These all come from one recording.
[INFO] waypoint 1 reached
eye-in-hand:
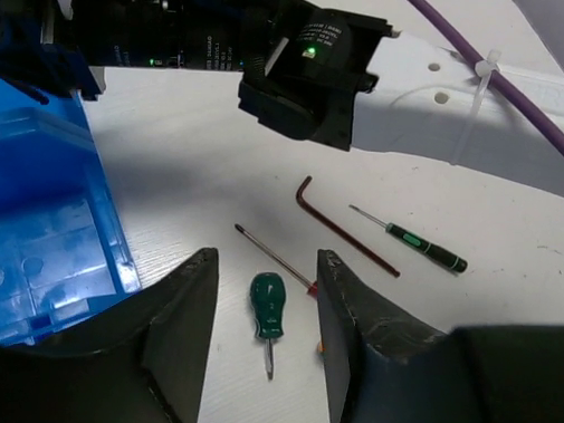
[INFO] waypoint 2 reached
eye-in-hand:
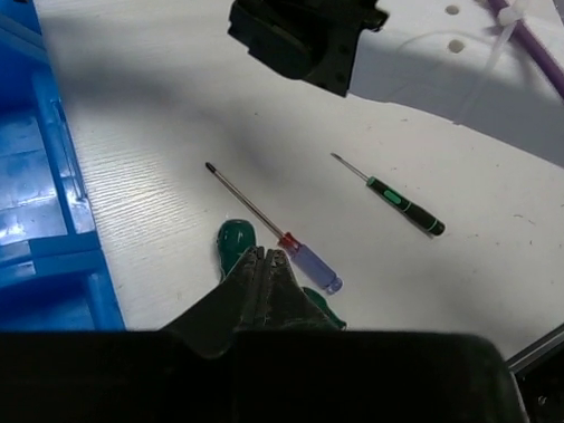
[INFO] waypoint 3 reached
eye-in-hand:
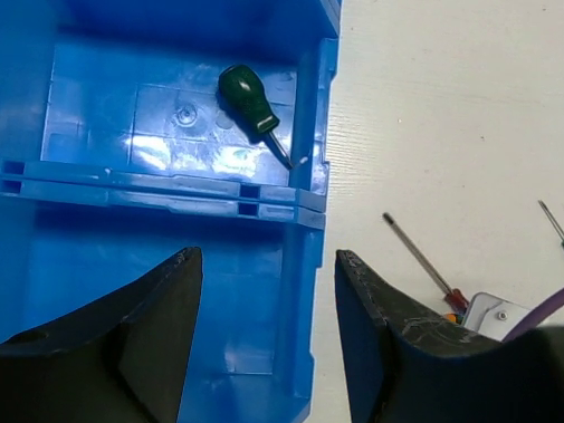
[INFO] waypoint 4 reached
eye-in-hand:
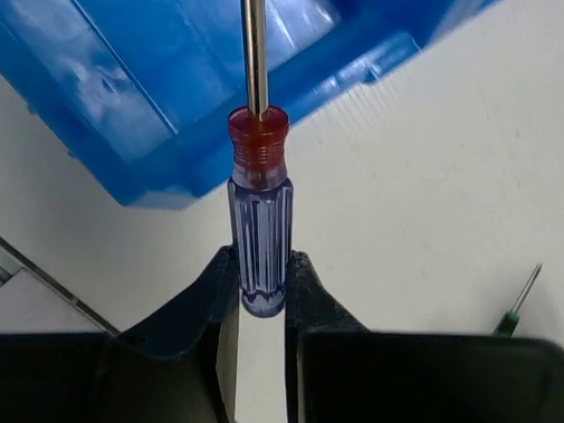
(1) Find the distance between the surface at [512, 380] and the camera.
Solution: 3.1cm
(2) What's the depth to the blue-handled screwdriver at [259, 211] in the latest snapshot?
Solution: 12.3cm
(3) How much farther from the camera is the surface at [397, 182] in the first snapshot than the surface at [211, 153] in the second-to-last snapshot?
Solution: 14.4cm
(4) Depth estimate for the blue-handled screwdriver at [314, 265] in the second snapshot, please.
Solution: 41.5cm
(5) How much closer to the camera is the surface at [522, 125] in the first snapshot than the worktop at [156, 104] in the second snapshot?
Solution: 16.7cm
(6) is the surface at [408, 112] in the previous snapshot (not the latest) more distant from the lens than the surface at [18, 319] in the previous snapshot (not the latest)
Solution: yes
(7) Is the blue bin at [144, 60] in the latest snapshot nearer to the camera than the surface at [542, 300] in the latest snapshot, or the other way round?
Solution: the blue bin at [144, 60] in the latest snapshot
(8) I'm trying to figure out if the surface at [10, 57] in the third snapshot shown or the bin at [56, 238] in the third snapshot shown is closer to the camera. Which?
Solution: the surface at [10, 57] in the third snapshot shown
